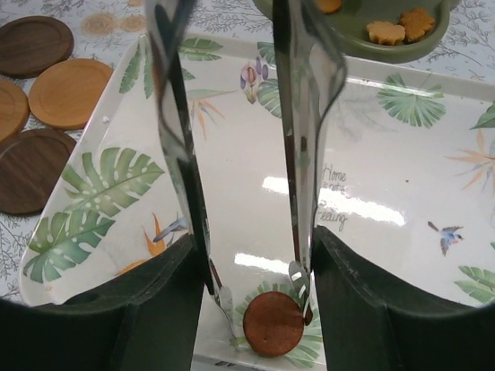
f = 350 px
The approach depth from the fingertips to the dark coaster at (21,172) is about 13 cm.
The lateral correction needed for the dark coaster at (21,172) is to the left.
